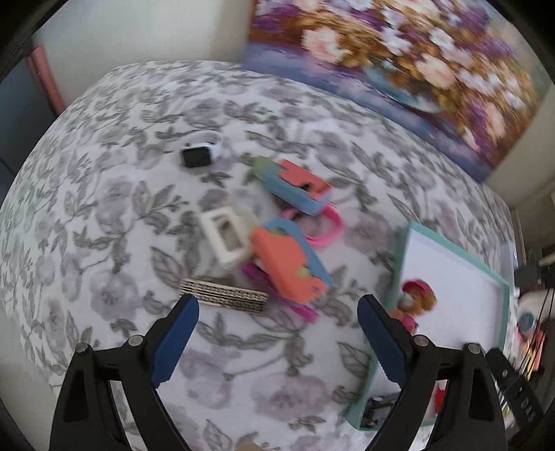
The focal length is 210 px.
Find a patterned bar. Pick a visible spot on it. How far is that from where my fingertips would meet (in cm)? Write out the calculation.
Where the fingertips would meet: pixel (276, 293), depth: about 13.1 cm
Patterned bar: pixel (225, 296), depth: about 17.9 cm
Forward = object depth - fingertip depth = 17.9 - 13.1 = 4.8 cm
Right of the fingertips: about -4.4 cm
Down from the fingertips: about 1.6 cm
Distance = sqrt(forward^2 + right^2 + down^2) = sqrt(4.8^2 + (-4.4)^2 + 1.6^2) = 6.7 cm
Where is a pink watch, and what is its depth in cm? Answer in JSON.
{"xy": [330, 232], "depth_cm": 22.7}
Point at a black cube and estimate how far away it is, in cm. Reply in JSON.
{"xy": [195, 156], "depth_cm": 22.4}
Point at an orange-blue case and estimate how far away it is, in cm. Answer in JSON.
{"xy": [287, 267], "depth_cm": 16.1}
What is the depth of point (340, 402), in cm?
16.4
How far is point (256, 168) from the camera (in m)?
0.238
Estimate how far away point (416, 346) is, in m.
0.063
